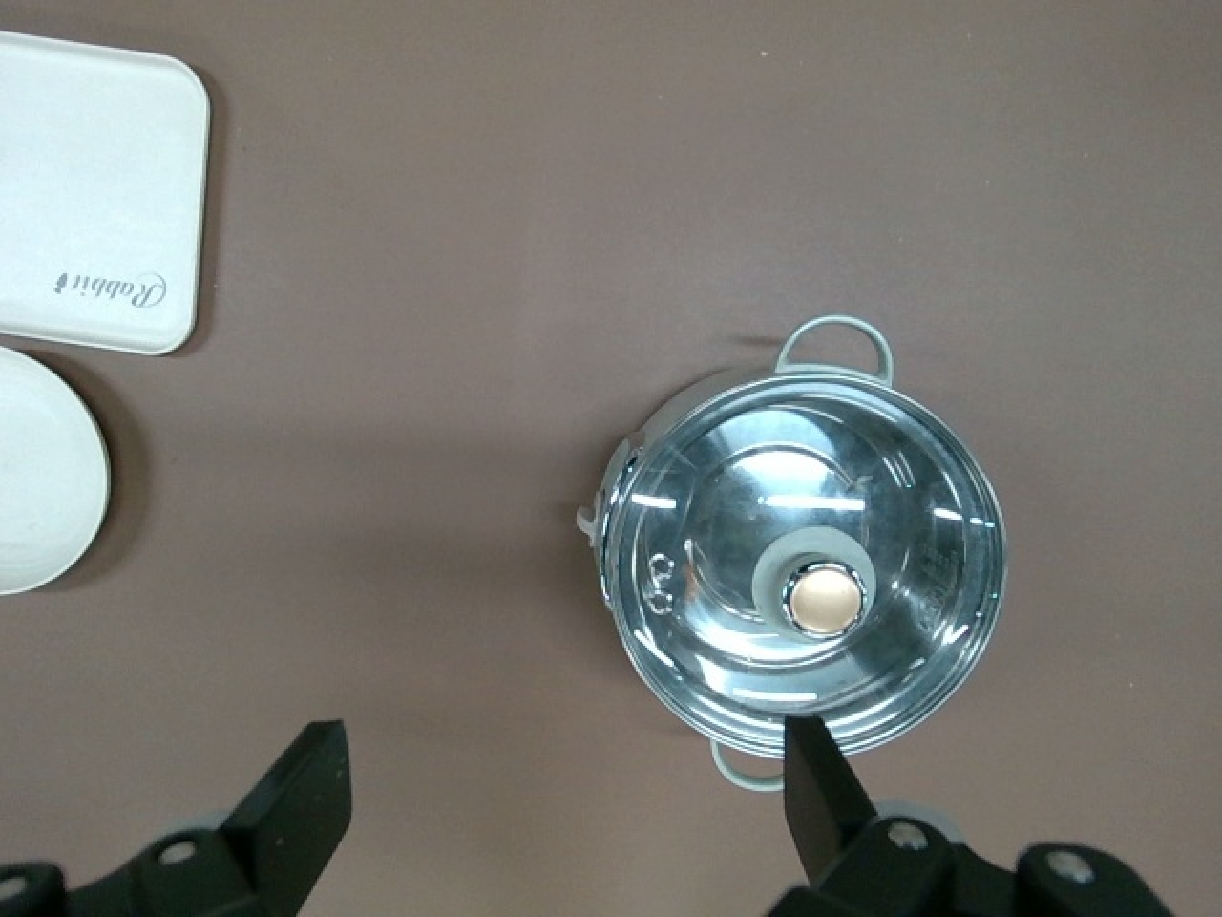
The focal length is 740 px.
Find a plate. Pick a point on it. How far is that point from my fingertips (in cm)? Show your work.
Where the fingertips would meet: at (567, 730), depth ≈ 16.4 cm
Plate: at (52, 449), depth ≈ 58.4 cm
Ahead = object depth - fingertip depth = 58.4 - 16.4 = 42.0 cm
Right of the fingertips ≈ -43.8 cm
Down from the fingertips ≈ -6.9 cm
Total distance = √(ahead² + right² + down²) = √(42.0² + (-43.8)² + (-6.9)²) = 61.1 cm
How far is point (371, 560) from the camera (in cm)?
59.3
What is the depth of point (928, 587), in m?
0.490
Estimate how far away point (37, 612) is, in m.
0.609
